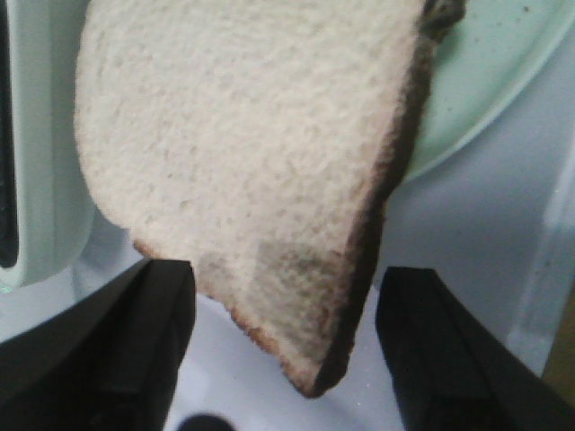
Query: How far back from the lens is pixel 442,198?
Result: 14.1 cm
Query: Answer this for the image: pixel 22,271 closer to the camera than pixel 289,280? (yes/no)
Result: no
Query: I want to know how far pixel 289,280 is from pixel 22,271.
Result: 15.3 cm
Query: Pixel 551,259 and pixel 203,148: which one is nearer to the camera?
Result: pixel 551,259
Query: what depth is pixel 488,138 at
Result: 13.0 cm
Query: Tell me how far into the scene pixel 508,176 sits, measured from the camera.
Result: 12.9 cm
